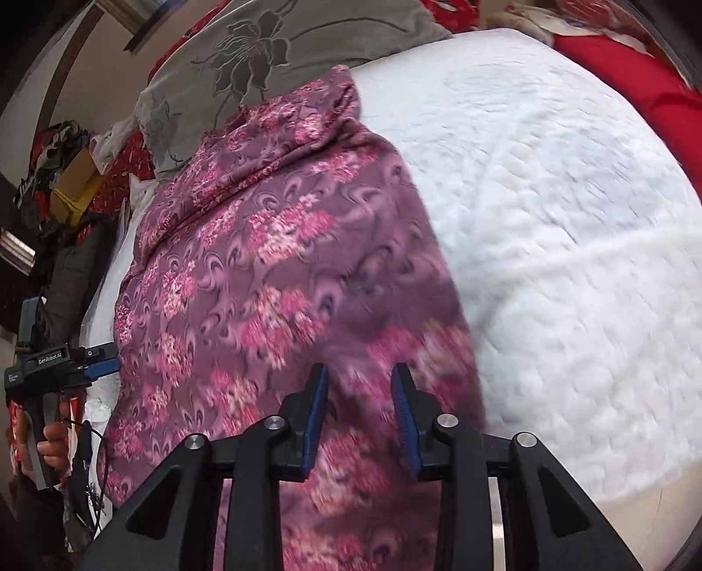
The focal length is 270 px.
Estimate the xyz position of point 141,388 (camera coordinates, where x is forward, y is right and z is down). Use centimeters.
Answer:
(23.6, -25.8, 10.8)

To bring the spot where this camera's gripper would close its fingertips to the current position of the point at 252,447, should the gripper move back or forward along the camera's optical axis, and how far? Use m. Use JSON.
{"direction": "back", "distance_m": 0.065}

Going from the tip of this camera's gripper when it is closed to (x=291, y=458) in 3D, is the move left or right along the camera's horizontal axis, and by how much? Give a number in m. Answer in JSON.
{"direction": "left", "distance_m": 0.019}

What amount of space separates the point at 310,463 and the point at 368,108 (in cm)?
28.4

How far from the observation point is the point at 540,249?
11.3 centimetres

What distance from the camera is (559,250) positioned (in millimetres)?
108

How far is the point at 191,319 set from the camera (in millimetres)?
205

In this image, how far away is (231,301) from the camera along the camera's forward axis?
0.185 meters

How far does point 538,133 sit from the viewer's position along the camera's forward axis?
0.431 feet

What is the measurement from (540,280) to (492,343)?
1.58 inches

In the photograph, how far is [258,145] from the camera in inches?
10.25

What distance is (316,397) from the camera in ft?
0.308

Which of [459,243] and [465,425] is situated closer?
[465,425]

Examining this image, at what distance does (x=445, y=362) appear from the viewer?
0.386ft

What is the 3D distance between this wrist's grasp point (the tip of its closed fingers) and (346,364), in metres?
0.008

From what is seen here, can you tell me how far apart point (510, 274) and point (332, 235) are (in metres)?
0.107

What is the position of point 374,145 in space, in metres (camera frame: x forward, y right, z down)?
(0.189, 0.015, -0.122)

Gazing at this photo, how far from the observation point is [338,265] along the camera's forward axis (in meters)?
0.157

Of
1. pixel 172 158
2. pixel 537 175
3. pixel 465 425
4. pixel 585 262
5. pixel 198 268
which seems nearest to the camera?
pixel 465 425

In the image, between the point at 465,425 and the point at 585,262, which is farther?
the point at 585,262

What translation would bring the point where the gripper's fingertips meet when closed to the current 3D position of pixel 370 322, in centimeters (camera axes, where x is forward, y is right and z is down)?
(1.0, 0.7, -2.4)

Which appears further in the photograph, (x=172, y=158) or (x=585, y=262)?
(x=172, y=158)

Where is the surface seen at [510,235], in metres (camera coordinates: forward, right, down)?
(0.122, 0.082, -0.033)

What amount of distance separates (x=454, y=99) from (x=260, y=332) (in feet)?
0.814

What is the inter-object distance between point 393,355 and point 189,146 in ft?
1.832

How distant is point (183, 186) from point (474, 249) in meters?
0.417

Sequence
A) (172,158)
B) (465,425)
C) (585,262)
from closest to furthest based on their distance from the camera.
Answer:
(465,425) → (585,262) → (172,158)
